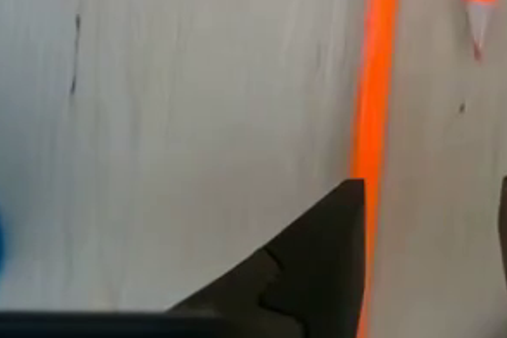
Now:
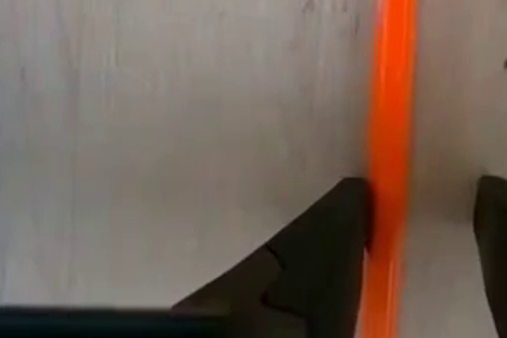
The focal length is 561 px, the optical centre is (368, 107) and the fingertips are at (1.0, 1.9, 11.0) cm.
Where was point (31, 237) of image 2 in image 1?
[95, 241]
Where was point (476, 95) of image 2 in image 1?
[438, 132]
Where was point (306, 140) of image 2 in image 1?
[308, 163]
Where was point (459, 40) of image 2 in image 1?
[425, 90]
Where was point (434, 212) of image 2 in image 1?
[401, 228]
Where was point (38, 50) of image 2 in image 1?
[112, 93]
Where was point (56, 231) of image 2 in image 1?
[114, 237]
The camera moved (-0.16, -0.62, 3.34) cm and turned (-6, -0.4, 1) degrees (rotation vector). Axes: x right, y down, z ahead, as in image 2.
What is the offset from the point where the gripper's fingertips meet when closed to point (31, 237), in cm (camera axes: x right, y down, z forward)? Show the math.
In image 1: (95, 241)
Lens distortion: small
Without the rotation = (95, 241) rotated by (6, 0.4, -1) degrees = (107, 184)
Shift in x = 107 - 31 = 76 px
Pixels from centre = 107 - 368 = -261 px
Depth = (focal length × move right - pixels from centre × move ahead) / shift = (561 × (-0.16) - (-261) × 3.34) / 76 = (-89.76 - (-871.74)) / 76 = 781.98 / 76 = 10.3 cm
Right of the camera = (x - centre x) × depth / focal length = (31 - 368) × 10.3 / 561 = -6.2 cm
Down from the camera = (y - centre y) × depth / focal length = (237 - 107) × 10.3 / 561 = 2.4 cm
Offset = (right, down, depth) - fingertips = (-6.2, 2.4, 10.3) - (1.0, 1.9, 11.0) = (-7.2, 0.5, -0.7) cm
Is that point where the fingertips would close? no
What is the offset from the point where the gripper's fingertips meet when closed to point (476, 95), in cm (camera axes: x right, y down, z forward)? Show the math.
In image 1: (438, 132)
Lens distortion: small
Without the rotation = (438, 132) rotated by (6, 0.4, -1) degrees = (442, 72)
Shift in x = 442 - 476 = -34 px
Pixels from centre = 442 - 368 = 74 px
Depth = (focal length × move right - pixels from centre × move ahead) / shift = (561 × (-0.16) - 74 × 3.34) / (-34) = (-89.76 - 247.16) / (-34) = -336.92 / (-34) = 9.9 cm
Right of the camera = (x - centre x) × depth / focal length = (476 - 368) × 9.9 / 561 = 1.9 cm
Down from the camera = (y - centre y) × depth / focal length = (95 - 107) × 9.9 / 561 = -0.2 cm
Offset = (right, down, depth) - fingertips = (1.9, -0.2, 9.9) - (1.0, 1.9, 11.0) = (0.9, -2.1, -1.1) cm
Is that point where the fingertips would close? no
